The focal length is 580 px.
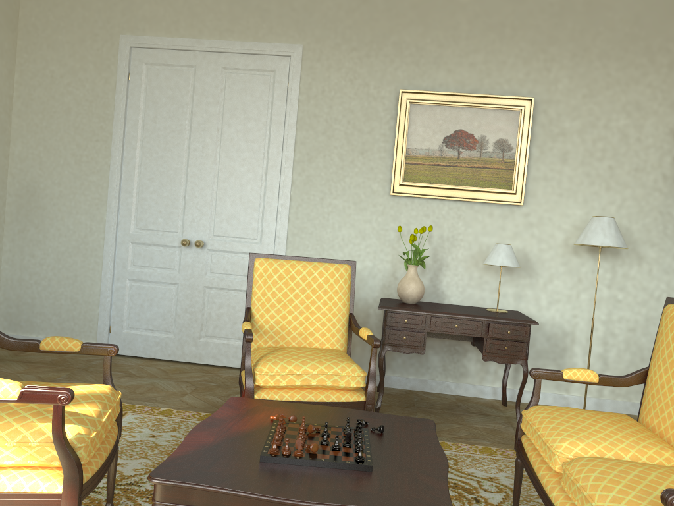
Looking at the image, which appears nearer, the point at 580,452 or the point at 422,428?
the point at 580,452

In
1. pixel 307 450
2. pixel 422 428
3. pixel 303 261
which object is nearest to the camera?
pixel 307 450

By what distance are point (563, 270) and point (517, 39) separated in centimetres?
192

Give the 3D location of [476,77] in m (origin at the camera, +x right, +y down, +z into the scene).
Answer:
(1.15, -1.45, 4.82)

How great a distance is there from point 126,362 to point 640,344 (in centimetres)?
427

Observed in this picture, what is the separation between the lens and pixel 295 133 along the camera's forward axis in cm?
497

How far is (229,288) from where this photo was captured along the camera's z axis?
16.6 ft

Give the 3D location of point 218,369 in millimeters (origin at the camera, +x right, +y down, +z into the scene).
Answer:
(-1016, 1005, 5020)

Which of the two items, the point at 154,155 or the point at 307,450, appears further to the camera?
the point at 154,155

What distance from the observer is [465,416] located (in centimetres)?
428

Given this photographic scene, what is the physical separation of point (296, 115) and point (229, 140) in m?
0.63

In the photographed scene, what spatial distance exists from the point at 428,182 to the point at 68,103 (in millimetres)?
3241

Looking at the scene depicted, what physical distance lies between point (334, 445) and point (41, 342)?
128 cm

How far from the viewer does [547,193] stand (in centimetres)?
478

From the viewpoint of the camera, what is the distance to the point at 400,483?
1785 mm

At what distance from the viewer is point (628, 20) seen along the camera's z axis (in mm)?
4692

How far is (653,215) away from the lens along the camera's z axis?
15.4ft

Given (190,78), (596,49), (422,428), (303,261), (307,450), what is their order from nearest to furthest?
1. (307,450)
2. (422,428)
3. (303,261)
4. (596,49)
5. (190,78)

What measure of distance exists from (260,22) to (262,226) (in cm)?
175

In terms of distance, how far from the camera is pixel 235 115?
504cm

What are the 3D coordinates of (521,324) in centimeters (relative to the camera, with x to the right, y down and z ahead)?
(128, 50, 406)

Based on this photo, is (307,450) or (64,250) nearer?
(307,450)

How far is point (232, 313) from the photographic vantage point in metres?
5.08
